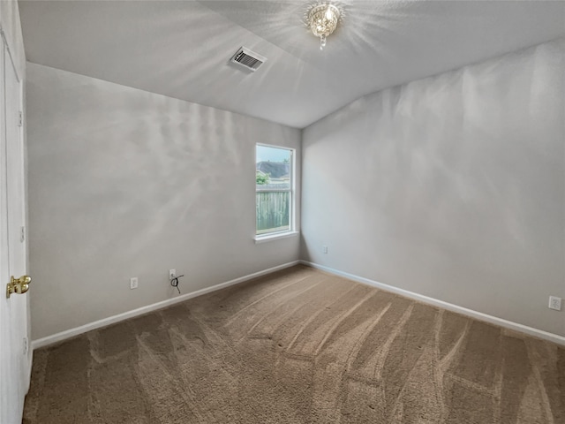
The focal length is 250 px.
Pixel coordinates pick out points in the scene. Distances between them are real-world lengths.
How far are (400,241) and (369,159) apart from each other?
46.4 inches

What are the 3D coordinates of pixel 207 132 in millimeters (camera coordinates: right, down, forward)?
(-935, -978, 3064)

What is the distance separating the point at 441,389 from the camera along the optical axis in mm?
1732

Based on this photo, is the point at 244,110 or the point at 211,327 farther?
the point at 244,110

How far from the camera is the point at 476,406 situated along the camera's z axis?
1.60 meters

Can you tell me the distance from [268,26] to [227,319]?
2760mm

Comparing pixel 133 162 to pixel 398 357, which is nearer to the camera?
pixel 398 357

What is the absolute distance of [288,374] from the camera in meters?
1.84

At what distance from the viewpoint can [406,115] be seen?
308 centimetres

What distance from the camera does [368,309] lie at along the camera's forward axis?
2824mm

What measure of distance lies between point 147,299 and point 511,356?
346cm

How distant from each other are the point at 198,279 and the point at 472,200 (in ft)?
10.7

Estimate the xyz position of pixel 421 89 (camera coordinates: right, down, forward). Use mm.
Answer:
(1655, -1455, 2945)

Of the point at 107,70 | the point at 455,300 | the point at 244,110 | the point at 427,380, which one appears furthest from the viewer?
the point at 244,110

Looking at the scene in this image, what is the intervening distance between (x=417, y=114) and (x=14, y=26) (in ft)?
11.7

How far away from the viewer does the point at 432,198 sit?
2.92 metres

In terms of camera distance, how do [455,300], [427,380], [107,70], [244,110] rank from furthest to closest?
[244,110] > [455,300] > [107,70] > [427,380]

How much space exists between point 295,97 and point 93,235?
2.74 metres

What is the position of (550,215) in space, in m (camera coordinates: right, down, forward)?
(2.43, 0.03, 2.24)

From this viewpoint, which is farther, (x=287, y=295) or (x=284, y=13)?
(x=287, y=295)

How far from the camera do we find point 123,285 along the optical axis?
2527 millimetres

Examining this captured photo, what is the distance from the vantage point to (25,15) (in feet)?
5.38

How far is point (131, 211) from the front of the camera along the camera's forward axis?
8.32 feet
